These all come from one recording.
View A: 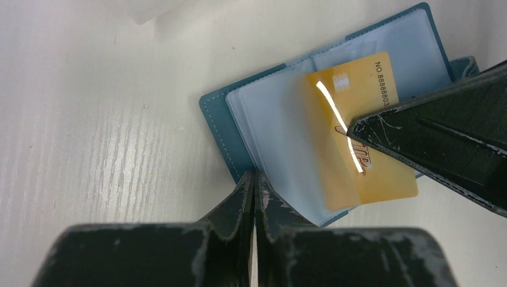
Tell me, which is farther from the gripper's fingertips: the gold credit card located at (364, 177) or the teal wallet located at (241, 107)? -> the gold credit card
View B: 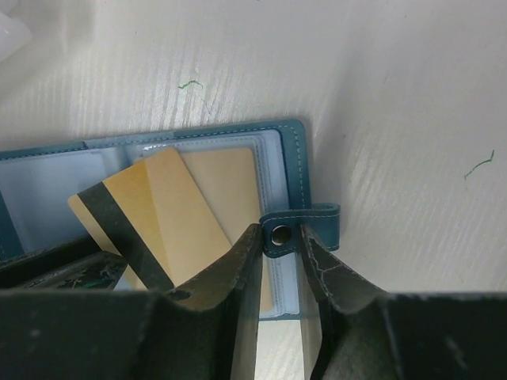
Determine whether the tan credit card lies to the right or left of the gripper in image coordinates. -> left
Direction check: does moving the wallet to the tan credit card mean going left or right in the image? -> right
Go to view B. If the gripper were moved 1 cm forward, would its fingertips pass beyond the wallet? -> no
